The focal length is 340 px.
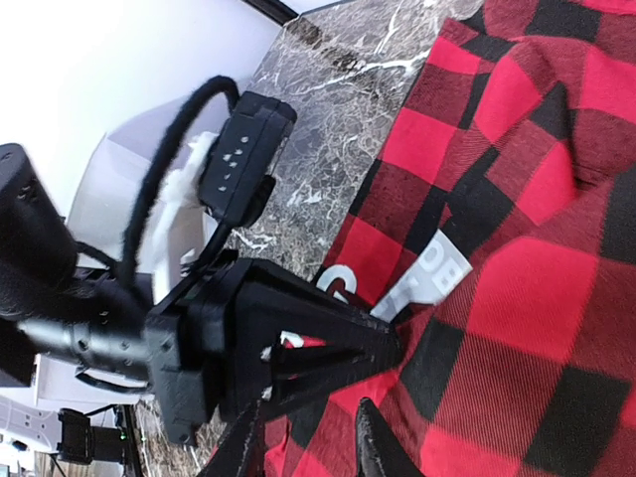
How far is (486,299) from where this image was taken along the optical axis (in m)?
0.111

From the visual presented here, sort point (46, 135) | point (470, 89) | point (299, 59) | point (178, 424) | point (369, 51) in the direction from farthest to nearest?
1. point (46, 135)
2. point (299, 59)
3. point (369, 51)
4. point (470, 89)
5. point (178, 424)

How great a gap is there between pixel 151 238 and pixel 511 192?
0.509 ft

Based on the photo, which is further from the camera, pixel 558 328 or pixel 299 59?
pixel 299 59

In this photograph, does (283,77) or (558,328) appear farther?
(283,77)

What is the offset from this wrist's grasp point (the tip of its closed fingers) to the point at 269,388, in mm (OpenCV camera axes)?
(-17, 13, 44)

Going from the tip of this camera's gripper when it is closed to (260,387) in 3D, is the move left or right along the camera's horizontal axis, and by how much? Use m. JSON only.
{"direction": "left", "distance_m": 0.021}

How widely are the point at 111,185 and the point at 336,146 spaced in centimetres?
21.2

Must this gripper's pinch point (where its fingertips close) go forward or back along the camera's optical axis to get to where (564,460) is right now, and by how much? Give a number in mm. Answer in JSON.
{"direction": "back", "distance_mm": 23}

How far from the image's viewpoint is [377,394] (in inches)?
6.10

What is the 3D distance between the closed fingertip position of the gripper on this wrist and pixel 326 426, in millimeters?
98

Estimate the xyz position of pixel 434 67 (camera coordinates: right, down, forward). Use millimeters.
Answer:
(79, -109, 187)

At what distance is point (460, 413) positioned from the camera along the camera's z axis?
10.3cm

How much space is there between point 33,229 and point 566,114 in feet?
0.756

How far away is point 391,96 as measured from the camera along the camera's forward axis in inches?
9.22

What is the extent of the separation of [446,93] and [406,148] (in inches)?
1.73

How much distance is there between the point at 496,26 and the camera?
0.503 feet

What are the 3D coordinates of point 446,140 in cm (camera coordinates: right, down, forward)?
(7.6, -5.5, 17.3)

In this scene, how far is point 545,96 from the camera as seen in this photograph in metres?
0.126

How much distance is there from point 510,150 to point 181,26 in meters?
0.539

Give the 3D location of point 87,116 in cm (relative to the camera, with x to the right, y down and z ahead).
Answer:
(-35.5, -19.7, 44.4)

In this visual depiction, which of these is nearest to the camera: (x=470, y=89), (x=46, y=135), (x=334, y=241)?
(x=470, y=89)

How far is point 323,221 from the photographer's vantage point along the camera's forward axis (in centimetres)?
25.1

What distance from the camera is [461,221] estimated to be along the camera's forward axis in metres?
0.154

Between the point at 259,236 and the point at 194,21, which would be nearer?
the point at 259,236

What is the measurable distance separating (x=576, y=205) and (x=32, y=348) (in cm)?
26.3

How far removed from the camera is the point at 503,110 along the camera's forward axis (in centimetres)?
14.0
